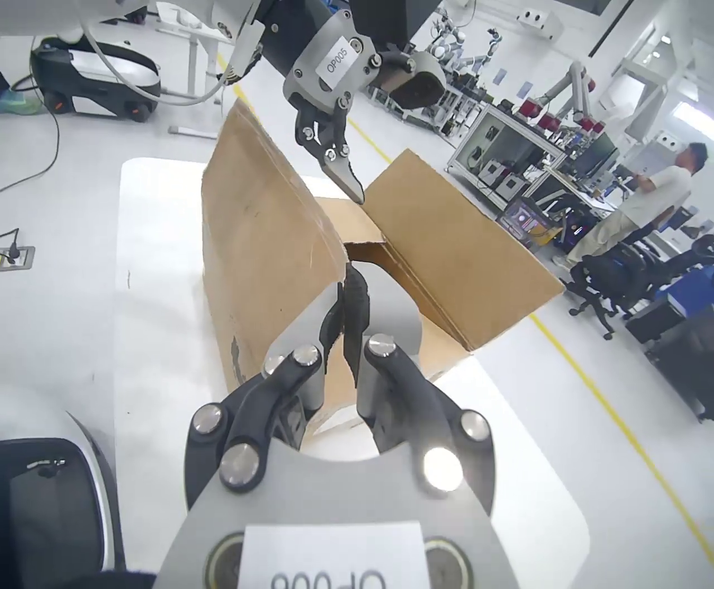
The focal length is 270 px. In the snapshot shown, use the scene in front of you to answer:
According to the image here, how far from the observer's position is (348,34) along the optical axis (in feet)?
0.61

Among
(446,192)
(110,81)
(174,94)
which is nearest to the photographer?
(446,192)

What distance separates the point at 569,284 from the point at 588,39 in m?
5.36

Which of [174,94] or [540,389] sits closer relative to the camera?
[540,389]

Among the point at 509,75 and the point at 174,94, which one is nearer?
the point at 174,94

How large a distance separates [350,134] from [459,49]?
2.82 m

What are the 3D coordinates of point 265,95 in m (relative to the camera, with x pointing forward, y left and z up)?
(2.806, 0.869, 2.049)

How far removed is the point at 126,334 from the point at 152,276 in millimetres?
104

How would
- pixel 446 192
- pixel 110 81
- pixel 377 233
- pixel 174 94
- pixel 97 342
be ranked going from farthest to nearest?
1. pixel 174 94
2. pixel 110 81
3. pixel 97 342
4. pixel 377 233
5. pixel 446 192

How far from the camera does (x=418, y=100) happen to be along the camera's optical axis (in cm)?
24.5

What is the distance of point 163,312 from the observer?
38.4cm

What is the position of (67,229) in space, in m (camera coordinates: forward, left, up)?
(1.074, 1.181, 0.242)

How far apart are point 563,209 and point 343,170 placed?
11.614 ft

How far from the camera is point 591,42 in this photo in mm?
4179

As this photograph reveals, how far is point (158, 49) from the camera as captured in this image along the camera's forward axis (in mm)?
2572

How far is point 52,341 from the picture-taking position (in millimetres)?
821

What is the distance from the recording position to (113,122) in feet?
5.32

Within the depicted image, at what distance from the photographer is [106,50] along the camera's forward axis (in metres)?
1.47

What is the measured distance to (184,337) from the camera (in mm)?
375

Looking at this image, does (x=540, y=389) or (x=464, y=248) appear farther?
(x=540, y=389)

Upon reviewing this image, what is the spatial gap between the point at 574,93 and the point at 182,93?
3.85 m

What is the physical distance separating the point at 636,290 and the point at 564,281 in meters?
0.54

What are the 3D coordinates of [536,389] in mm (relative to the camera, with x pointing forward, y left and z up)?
(1468, -1084, -589)
